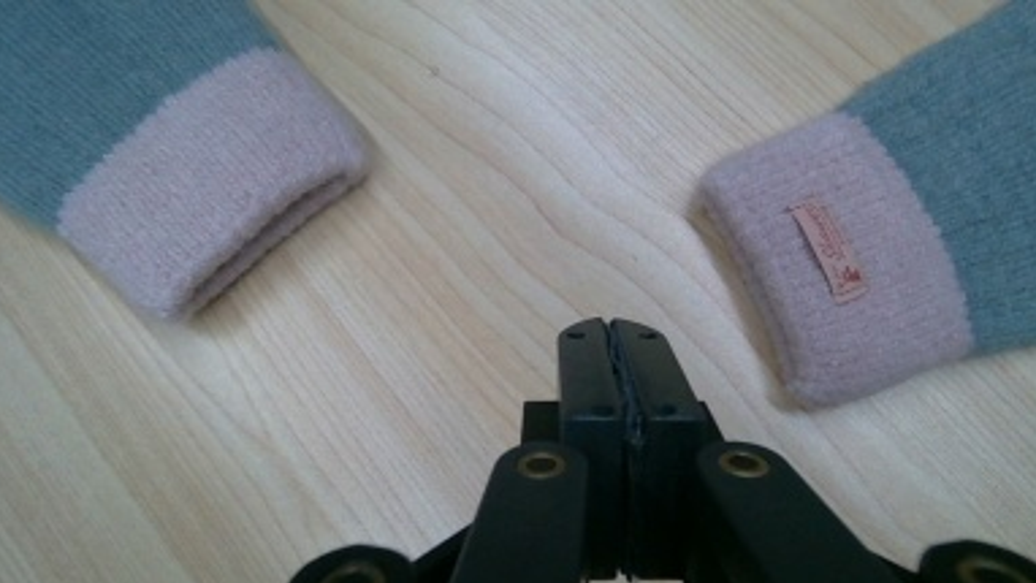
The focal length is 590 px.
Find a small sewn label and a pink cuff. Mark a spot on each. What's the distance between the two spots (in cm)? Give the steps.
Small sewn label: at (814, 220), depth ≈ 17.1 cm
Pink cuff: at (240, 155), depth ≈ 17.2 cm
Gap in the image plane ≈ 16.9 cm
Depth gap = 17.2 − 17.1 = 0.1 cm
Total distance = √(gap in the image plane² + depth gap²) = √(16.9² + 0.1²) = 16.9 cm
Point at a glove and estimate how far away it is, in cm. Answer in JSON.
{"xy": [923, 218], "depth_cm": 17.1}
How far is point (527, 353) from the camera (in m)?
0.18
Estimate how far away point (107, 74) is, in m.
0.19
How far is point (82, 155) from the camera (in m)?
0.18
